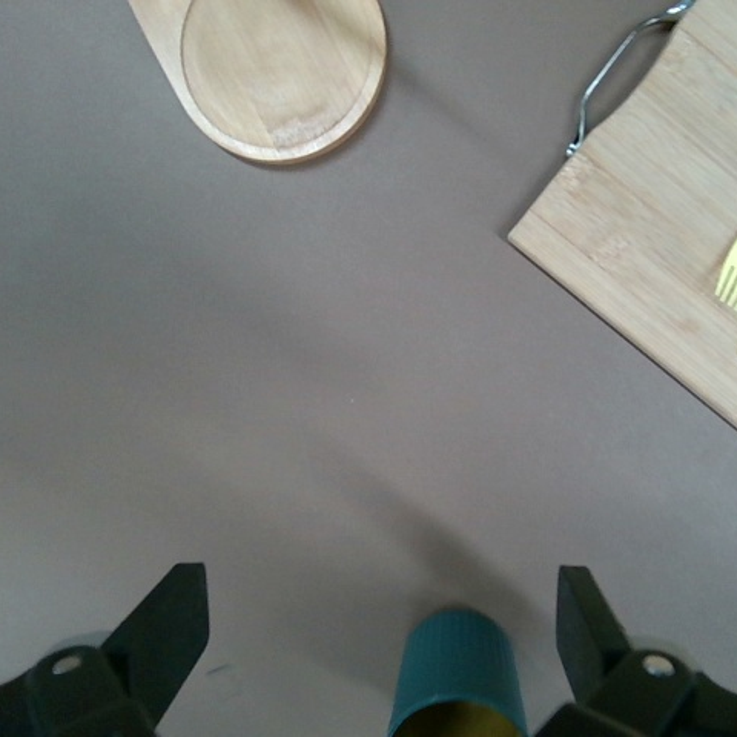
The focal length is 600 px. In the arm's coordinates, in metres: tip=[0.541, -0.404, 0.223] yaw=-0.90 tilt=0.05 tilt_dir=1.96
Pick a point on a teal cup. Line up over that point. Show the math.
Teal cup: at (456, 690)
Spot straight below the gripper: (422, 443)
Offset right in the image ≈ 0.020 m
Offset up in the image ≈ -0.119 m
Image right, in the arm's axes = (cos(yaw), sin(yaw)) = (cos(-0.90), sin(-0.90)) = (0.622, -0.783)
Image up, in the arm's axes = (-sin(yaw), cos(yaw)) = (0.783, 0.622)
Move = offset right · image right + offset up · image up = 0.020 · (0.622, -0.783) + (-0.119) · (0.783, 0.622) = (-0.081, -0.090) m
Goal = tip + move = (0.541, -0.404) + (-0.081, -0.090) = (0.460, -0.494) m
Length of the move = √((-0.081)² + (-0.090)²) = 0.121 m
Lined up to begin with (within 0.02 m)? 0.121 ≥ 0.02, so no
